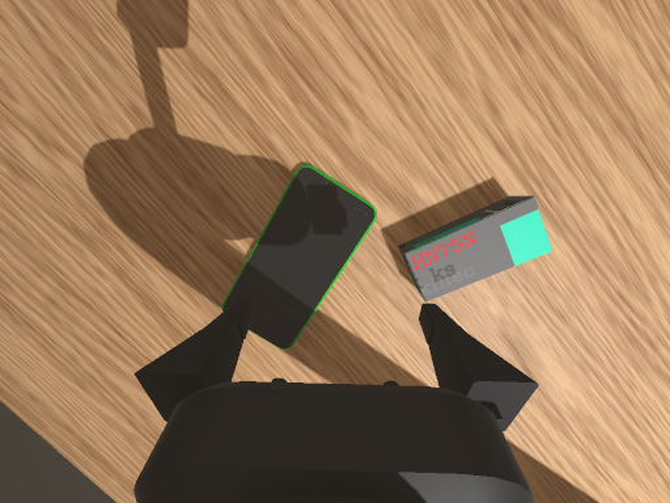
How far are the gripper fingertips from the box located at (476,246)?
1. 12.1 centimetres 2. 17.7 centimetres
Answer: 1. 12.1 centimetres
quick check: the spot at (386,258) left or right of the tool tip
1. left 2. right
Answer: 2. right
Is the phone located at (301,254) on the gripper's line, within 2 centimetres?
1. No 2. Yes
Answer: 1. No
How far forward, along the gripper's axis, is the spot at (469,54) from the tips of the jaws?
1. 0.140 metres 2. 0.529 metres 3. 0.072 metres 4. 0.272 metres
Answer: 1. 0.140 metres
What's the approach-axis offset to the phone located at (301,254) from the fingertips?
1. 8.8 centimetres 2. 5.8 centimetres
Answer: 1. 8.8 centimetres
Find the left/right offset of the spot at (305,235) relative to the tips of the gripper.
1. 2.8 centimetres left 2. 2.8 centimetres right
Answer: 1. 2.8 centimetres left
